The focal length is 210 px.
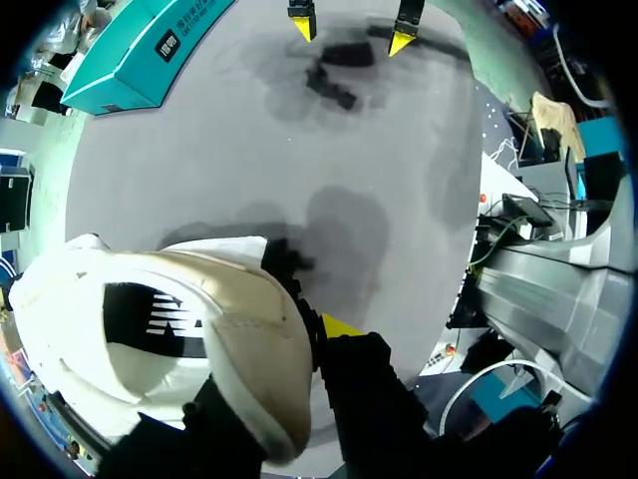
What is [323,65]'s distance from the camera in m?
0.268

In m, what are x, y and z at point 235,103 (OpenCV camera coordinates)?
(-0.121, -0.217, 0.272)

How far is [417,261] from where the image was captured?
12.22 inches

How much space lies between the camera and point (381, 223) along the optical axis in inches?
11.87

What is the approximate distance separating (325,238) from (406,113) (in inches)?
9.89

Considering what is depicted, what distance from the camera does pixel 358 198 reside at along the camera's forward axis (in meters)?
0.296

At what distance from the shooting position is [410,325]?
12.74 inches

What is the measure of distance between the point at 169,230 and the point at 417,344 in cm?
48.6

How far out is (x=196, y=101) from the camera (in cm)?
26.8

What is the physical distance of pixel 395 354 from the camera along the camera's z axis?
330 mm

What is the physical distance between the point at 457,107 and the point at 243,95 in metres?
0.397

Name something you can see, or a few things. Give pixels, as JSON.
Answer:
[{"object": "shoe", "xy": [180, 330]}]

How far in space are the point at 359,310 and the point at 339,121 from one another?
0.295 metres

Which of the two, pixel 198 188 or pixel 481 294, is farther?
pixel 481 294

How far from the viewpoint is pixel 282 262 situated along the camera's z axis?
30.4cm

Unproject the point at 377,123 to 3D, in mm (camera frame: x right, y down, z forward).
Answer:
(103, -181, 284)

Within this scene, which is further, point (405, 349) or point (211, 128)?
point (405, 349)
